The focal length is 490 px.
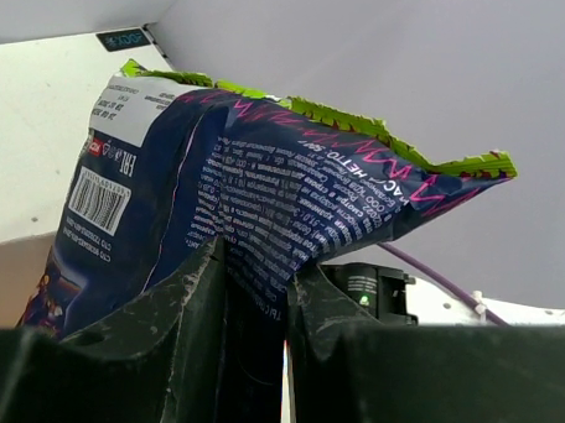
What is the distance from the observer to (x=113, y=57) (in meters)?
0.737

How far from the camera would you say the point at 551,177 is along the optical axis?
723mm

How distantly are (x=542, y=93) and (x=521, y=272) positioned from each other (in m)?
0.294

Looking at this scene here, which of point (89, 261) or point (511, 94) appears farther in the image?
point (511, 94)

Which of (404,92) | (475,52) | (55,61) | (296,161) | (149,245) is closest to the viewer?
(296,161)

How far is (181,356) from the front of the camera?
6.1cm

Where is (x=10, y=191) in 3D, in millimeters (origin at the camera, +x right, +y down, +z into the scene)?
(-295, -22, 519)

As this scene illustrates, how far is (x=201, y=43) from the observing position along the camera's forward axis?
85.1 centimetres

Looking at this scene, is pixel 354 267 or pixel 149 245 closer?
pixel 149 245

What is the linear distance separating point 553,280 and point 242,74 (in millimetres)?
618

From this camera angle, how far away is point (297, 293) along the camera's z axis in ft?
0.332

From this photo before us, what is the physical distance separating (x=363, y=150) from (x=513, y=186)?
27.87 inches

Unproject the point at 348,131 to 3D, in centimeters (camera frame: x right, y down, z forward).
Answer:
(1.9, -2.3, 13.8)

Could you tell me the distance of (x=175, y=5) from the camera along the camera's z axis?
33.05 inches

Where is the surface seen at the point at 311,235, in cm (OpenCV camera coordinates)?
(0.7, 0.6, 11.4)

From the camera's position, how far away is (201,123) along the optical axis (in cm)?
14.8

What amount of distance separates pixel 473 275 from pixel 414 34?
1.358 feet

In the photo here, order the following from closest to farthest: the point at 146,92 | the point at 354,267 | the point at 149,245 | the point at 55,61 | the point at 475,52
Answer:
the point at 149,245 < the point at 146,92 < the point at 354,267 < the point at 55,61 < the point at 475,52

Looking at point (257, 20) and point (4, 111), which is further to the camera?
point (257, 20)

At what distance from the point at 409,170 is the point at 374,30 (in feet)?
2.217

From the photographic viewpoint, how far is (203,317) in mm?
87

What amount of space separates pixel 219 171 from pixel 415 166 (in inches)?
2.10

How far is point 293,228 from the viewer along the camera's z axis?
11.7 cm
